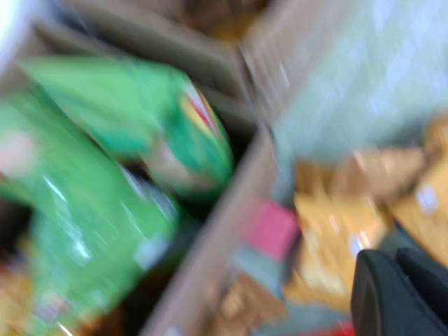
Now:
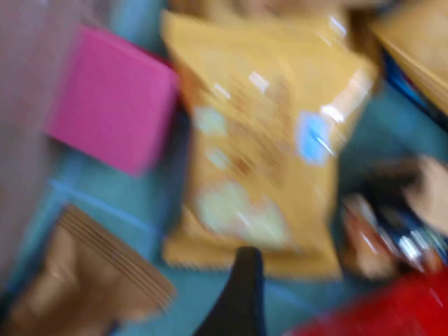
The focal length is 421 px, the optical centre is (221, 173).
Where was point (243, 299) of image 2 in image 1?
on the gripper
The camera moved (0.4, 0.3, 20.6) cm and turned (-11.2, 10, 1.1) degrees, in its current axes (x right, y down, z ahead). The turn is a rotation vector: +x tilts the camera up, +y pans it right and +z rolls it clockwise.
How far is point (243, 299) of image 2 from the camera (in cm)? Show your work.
In image 1: it moves with the camera, so can't triangulate
Depth by eye: about 8.3 cm
